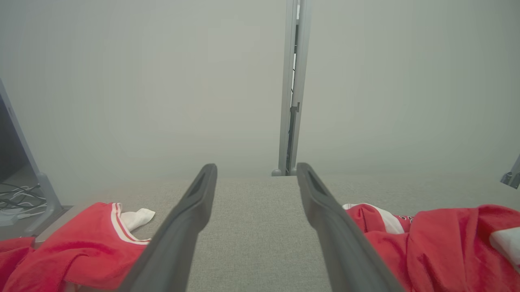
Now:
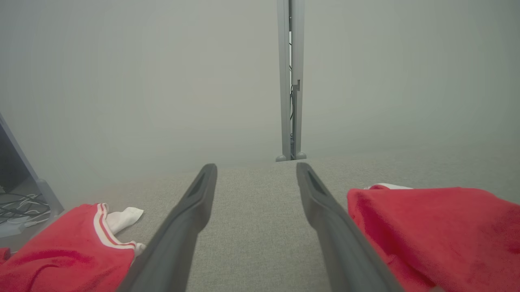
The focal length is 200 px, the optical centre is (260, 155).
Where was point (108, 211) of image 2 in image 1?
[121, 211]
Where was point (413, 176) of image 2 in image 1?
[392, 199]
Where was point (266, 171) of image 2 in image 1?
[265, 185]
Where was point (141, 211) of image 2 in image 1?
[153, 212]
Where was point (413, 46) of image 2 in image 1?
[403, 81]
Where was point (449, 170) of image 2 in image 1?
[424, 196]
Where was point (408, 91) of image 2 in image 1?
[396, 120]
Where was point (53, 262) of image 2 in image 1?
[83, 252]
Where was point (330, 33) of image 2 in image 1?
[330, 64]
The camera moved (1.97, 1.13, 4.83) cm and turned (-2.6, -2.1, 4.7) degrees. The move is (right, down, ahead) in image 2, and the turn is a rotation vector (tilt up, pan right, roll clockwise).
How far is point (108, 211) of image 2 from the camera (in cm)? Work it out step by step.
Same point in image 1: (121, 211)
Lens distortion: small
With the camera's turn undone = (121, 211) rotated by (2.6, 2.1, -4.7) degrees = (138, 211)
Shift in x = 138 - 108 = 30 px
Pixels from centre = 138 - 260 = -122 px
Depth = (focal length · move right - pixels from centre · move ahead) / shift = (200 · 1.97 - (-122) · 4.83) / 30 = (394 - (-589.26)) / 30 = 983.26 / 30 = 32.8 cm
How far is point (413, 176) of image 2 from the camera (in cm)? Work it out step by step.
Same point in image 1: (392, 199)
Lens distortion: small
With the camera's turn undone = (392, 199) rotated by (2.6, 2.1, -4.7) degrees = (405, 179)
Shift in x = 405 - 413 = -8 px, too small to triangulate
Depth ≈ 34.9 cm
